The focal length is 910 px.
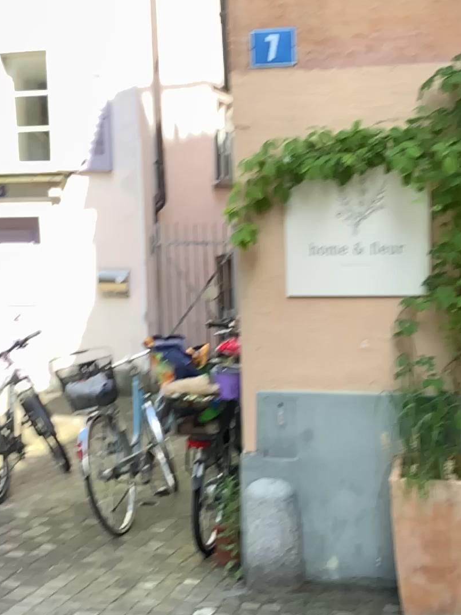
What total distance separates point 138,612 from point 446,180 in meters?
2.28

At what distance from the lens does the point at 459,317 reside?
3907mm

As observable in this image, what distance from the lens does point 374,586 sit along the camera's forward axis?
13.8 feet

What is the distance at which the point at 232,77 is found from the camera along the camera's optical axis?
4.14 metres

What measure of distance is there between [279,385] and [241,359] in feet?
0.74

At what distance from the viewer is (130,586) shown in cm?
427

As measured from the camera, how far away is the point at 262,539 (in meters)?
4.22

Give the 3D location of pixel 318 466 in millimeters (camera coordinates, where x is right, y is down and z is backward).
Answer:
(408, 741, -4219)

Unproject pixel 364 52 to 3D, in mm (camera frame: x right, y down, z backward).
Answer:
(584, -1106, -3963)

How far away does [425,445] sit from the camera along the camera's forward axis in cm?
367

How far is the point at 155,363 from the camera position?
465 cm

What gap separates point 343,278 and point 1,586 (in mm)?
2136

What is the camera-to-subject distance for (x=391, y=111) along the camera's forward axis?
3.98 m

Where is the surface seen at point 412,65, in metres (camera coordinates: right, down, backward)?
(0.78, -1.04, -3.92)

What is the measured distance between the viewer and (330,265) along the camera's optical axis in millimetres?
4099
